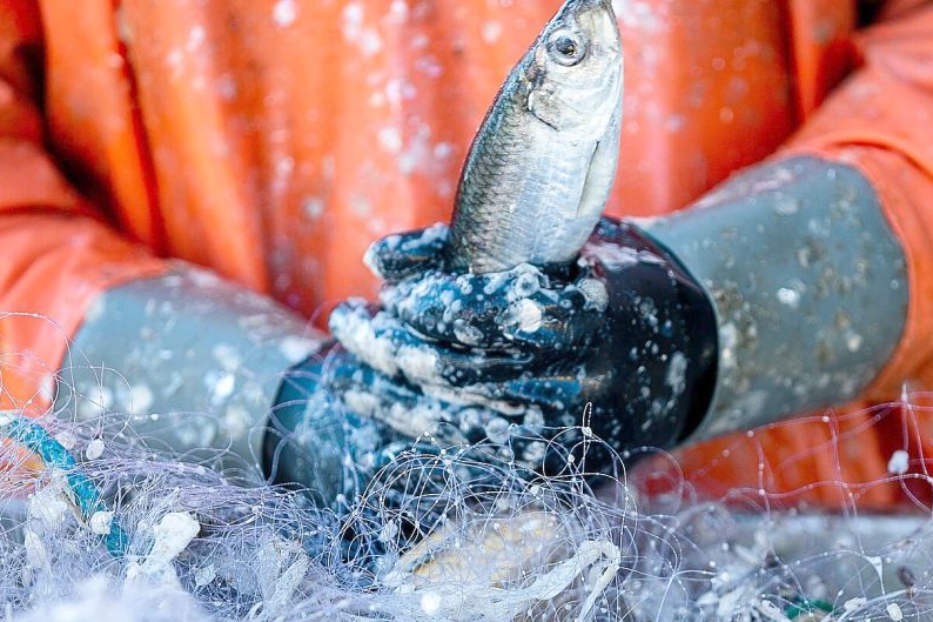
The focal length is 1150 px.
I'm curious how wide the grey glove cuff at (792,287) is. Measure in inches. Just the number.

4.9

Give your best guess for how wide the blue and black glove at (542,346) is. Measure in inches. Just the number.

4.0

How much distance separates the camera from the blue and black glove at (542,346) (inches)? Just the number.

17.7

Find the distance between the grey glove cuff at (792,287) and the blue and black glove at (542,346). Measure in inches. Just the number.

6.3

